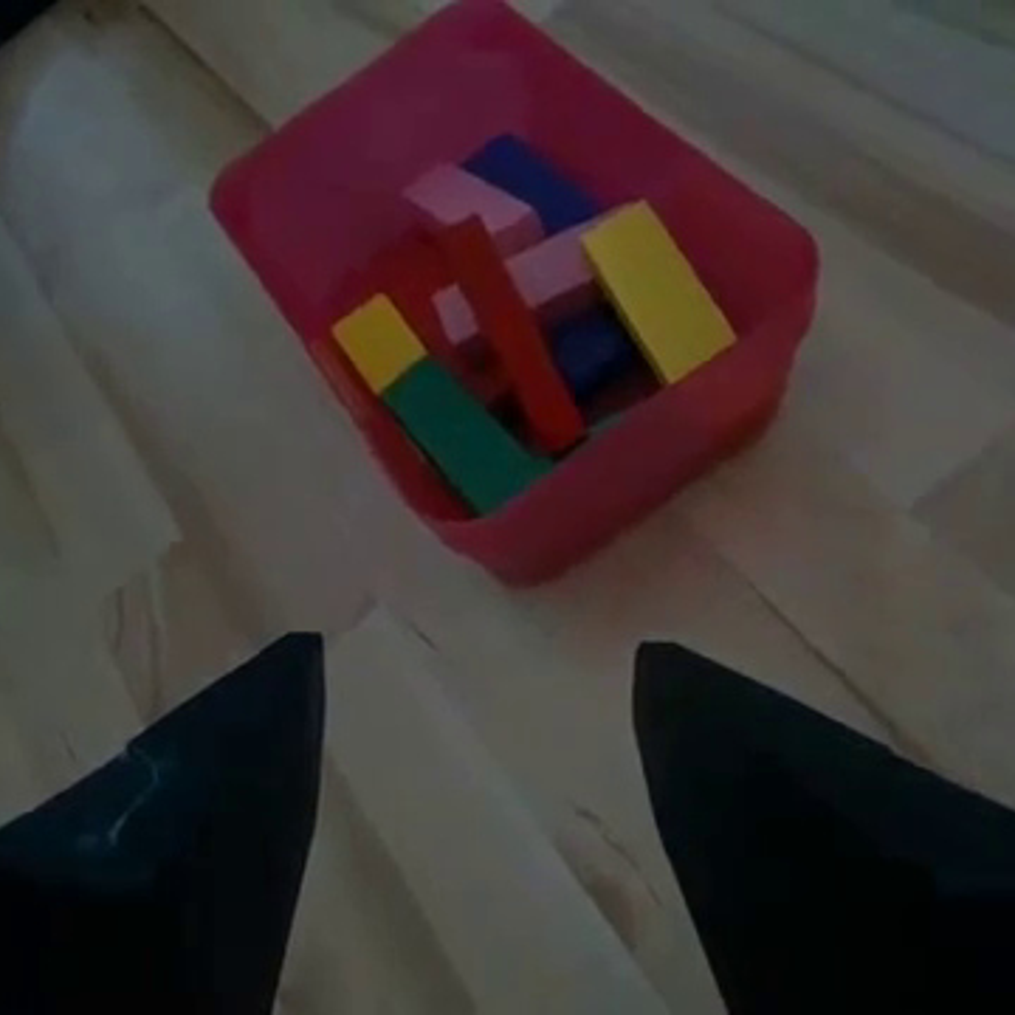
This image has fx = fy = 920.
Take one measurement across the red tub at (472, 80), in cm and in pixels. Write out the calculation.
Actual span ≈ 14.0 cm
Edge pixels: (347, 406), (696, 152)
Apparent span = sqrt((696 - 347)^2 + (406 - 152)^2) = 432 px
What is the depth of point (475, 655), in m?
0.29
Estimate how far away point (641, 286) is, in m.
0.28
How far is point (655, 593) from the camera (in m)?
0.28
